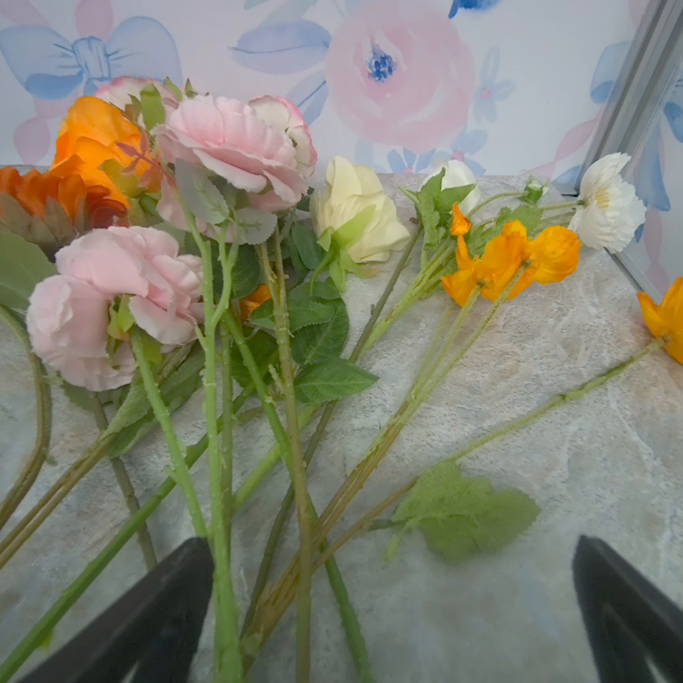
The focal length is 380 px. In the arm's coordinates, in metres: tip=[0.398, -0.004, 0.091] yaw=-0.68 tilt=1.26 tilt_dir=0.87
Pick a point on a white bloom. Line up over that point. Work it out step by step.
White bloom: at (611, 214)
Where the gripper would land: (385, 633)
Offset right in the image ≈ 0.169 m
Offset up in the image ≈ 0.251 m
Image right, in the arm's axes = (cos(yaw), sin(yaw)) = (cos(-0.68), sin(-0.68)) = (0.778, -0.629)
Image up, in the arm's axes = (-sin(yaw), cos(yaw)) = (0.629, 0.778)
Move = offset right * image right + offset up * image up = 0.169 * (0.778, -0.629) + 0.251 * (0.629, 0.778) = (0.289, 0.089) m
Target = tip + move = (0.398, -0.004) + (0.289, 0.089) = (0.687, 0.085) m
Length of the move = sqrt(0.289^2 + 0.089^2) = 0.302 m
Lined up to begin with (within 0.02 m)? 0.302 >= 0.02, so no
